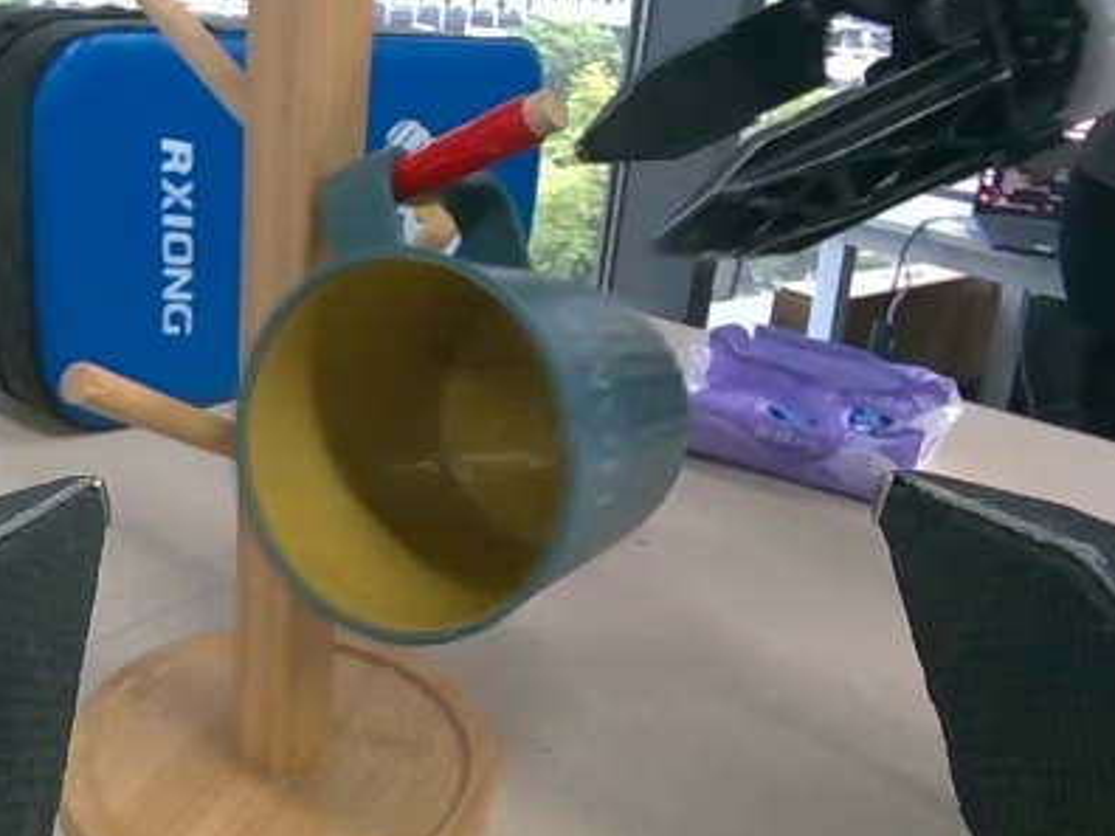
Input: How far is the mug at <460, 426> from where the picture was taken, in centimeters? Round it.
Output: 29
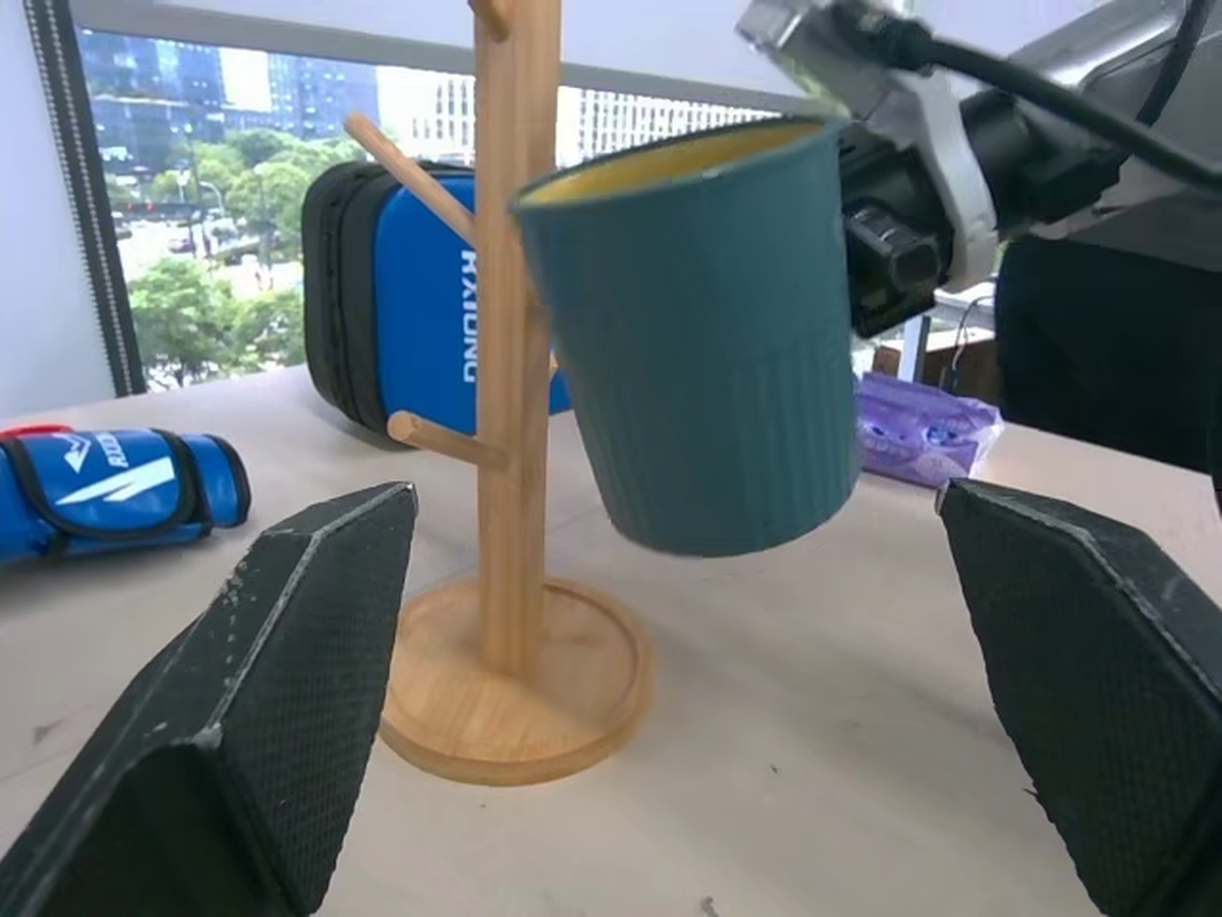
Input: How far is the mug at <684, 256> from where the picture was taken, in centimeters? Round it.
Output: 17
